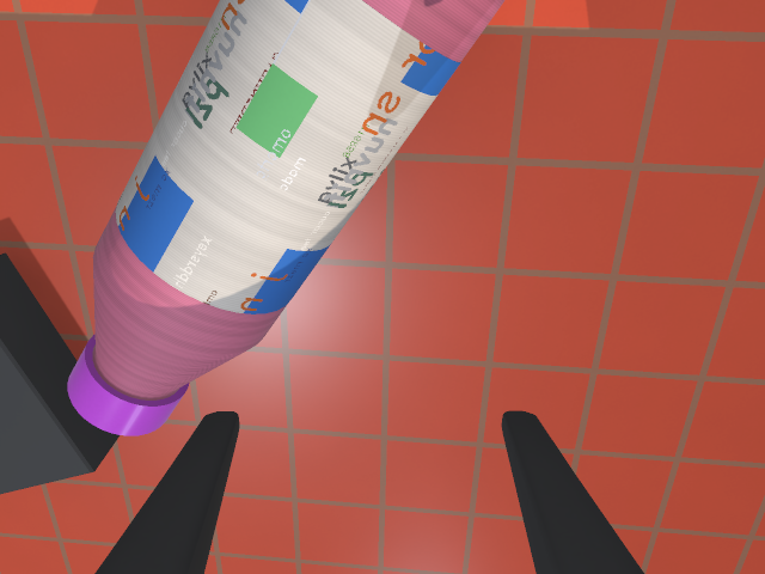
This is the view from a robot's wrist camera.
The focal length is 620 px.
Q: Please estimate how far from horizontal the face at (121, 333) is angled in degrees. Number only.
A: 27
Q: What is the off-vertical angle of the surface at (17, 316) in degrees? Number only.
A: 0
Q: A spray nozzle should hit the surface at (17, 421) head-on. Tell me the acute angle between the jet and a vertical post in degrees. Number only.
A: 0
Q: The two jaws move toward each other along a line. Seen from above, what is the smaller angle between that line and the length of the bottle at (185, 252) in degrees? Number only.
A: 56
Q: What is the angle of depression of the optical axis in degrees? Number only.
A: 63
